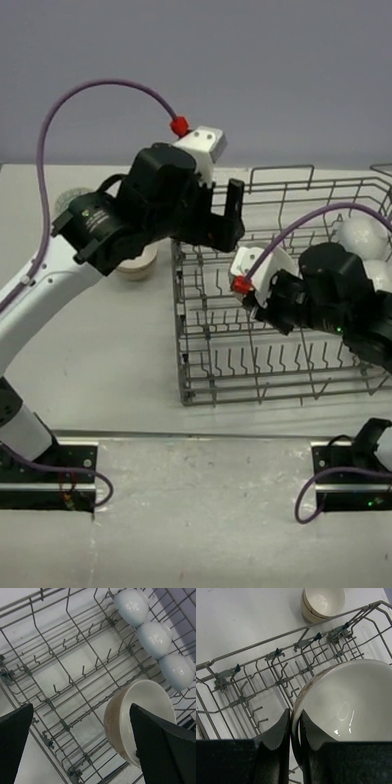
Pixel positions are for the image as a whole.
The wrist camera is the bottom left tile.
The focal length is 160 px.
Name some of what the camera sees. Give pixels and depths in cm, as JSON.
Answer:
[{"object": "held bowl", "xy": [139, 696], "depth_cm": 25.2}]

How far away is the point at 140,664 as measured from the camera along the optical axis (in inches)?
21.84

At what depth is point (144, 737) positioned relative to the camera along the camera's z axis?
0.372ft

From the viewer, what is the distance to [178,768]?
0.237 feet

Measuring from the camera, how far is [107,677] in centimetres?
52.4

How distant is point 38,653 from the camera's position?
0.471 metres

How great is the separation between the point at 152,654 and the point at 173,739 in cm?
44.6

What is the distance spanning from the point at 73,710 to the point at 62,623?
282 mm

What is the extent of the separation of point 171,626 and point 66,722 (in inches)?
21.55

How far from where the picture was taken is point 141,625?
0.488 metres

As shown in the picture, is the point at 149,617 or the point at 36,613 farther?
the point at 149,617

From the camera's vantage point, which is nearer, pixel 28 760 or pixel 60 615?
pixel 28 760

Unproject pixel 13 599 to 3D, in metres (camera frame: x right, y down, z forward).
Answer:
(-0.262, -0.269, 0.475)

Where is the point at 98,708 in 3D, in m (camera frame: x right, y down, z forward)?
(0.000, 0.070, 0.500)

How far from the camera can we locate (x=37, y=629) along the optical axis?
471 millimetres

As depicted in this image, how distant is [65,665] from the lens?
489 mm

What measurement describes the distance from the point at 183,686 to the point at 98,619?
1.150ft
